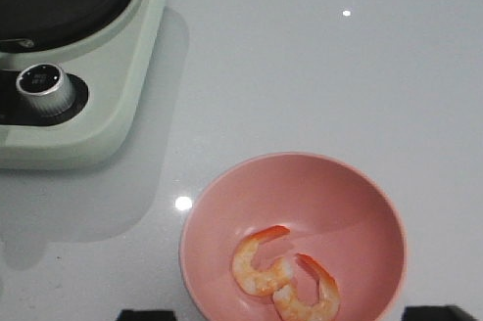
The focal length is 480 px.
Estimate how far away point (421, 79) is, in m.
0.44
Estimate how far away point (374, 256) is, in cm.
31.0
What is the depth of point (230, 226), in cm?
32.8
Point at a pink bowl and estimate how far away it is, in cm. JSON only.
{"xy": [342, 220], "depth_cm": 33.5}
